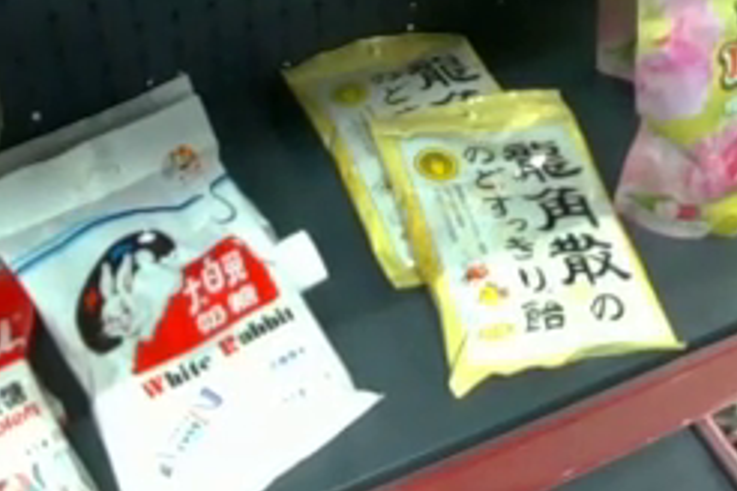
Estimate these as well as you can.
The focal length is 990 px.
Input: How wide is the white packet seen at 121,226 from the gripper's point of view, in centimetres? Roughly is fine. Just the number.
Output: 12
Input: How long is the white packet seen at 121,226, in centimetres? Roughly is fine. Just the number.
Output: 21
Input: Estimate depth: the white packet seen at 121,226. [centimetres] Roughly is fine. Just the number.
Output: 53
